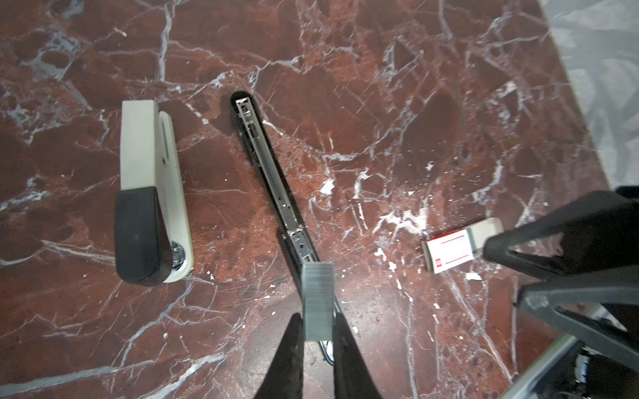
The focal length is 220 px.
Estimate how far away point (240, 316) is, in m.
0.23
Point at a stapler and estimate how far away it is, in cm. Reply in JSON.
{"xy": [154, 245], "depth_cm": 15.6}
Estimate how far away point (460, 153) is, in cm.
33.8
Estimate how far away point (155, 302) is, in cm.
20.7
